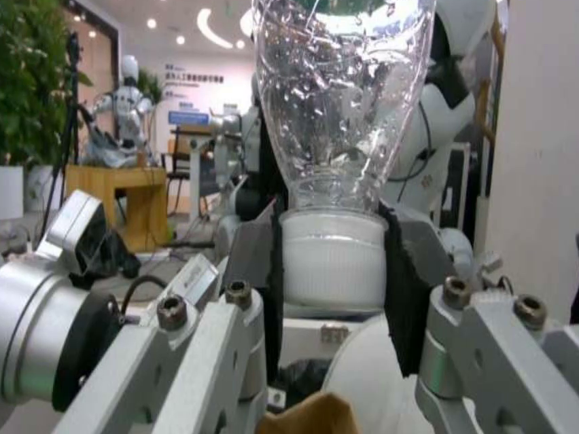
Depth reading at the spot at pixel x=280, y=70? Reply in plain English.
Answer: About 0.11 m from the camera.
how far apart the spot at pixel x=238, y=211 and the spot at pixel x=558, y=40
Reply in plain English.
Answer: Roughly 1.85 m.
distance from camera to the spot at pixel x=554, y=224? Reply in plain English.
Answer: That's 1.18 m.
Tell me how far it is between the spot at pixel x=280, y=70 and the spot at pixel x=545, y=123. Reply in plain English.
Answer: Straight line: 1.54 m.
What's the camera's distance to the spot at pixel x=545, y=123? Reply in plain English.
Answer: It's roughly 1.25 m from the lens.
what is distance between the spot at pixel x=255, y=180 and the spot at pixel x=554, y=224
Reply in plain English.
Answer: Just about 1.75 m.
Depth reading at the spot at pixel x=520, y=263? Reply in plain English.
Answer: 1.36 m or so.
